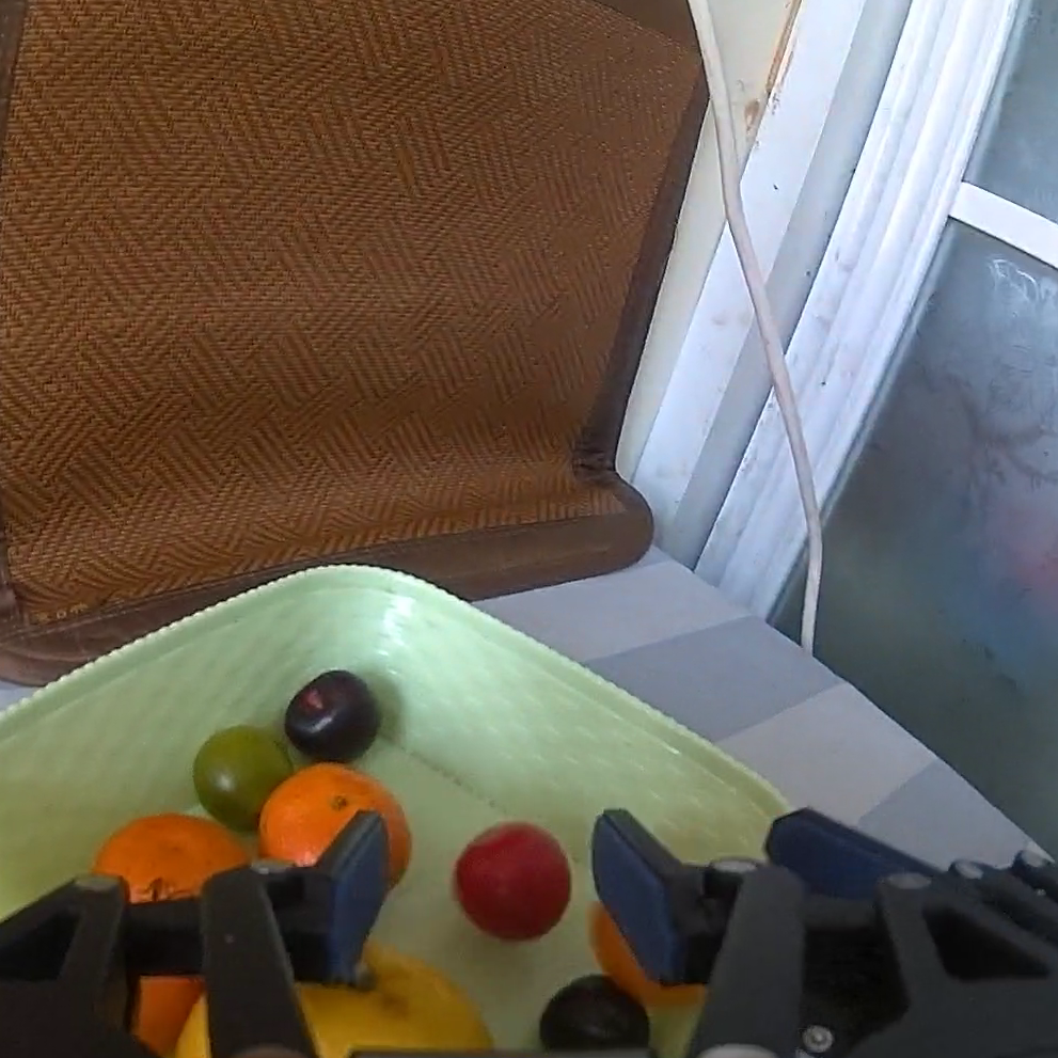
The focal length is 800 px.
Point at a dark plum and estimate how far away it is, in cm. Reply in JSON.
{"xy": [329, 712], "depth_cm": 22.8}
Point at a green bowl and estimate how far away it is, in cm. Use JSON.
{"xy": [2, 764], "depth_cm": 15.9}
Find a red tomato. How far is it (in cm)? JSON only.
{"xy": [514, 880], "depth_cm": 18.3}
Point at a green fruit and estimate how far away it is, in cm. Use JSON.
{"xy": [236, 776], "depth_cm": 20.2}
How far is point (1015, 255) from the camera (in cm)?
32.0
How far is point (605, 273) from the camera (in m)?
0.390
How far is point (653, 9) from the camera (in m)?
0.283
